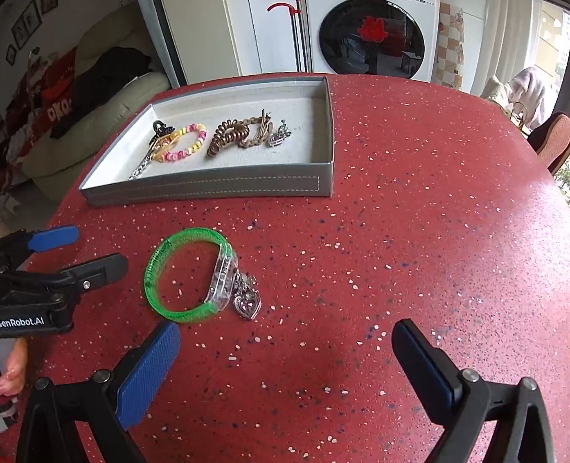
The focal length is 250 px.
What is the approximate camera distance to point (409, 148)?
0.243 m

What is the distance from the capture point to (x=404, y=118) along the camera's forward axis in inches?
11.15

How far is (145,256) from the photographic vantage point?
0.642 feet

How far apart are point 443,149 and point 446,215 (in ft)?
0.357

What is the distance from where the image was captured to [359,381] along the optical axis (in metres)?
0.124

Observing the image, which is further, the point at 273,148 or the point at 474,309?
the point at 273,148

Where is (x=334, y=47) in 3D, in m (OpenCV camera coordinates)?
(0.230, -0.865, 0.930)

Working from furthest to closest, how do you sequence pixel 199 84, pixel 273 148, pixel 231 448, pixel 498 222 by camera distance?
pixel 199 84, pixel 273 148, pixel 498 222, pixel 231 448

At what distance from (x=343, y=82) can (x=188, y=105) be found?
25.8cm

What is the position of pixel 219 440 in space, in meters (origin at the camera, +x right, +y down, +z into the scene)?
(-0.040, 0.124, 0.108)

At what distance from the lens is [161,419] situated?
0.380 ft

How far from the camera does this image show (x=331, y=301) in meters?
0.156

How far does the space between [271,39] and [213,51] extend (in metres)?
0.357

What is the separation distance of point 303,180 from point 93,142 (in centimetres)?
103.7

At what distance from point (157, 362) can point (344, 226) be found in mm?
156

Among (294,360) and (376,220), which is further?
(376,220)

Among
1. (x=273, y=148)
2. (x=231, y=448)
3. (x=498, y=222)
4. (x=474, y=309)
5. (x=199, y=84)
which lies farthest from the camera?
(x=199, y=84)

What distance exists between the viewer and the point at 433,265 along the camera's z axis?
0.527 feet

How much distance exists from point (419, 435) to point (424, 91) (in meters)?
0.473

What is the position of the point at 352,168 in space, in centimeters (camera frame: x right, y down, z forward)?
(6.3, -6.0, 22.8)

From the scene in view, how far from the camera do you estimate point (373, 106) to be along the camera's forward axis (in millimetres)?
305

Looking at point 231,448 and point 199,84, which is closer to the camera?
point 231,448

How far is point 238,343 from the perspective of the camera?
14.6 centimetres
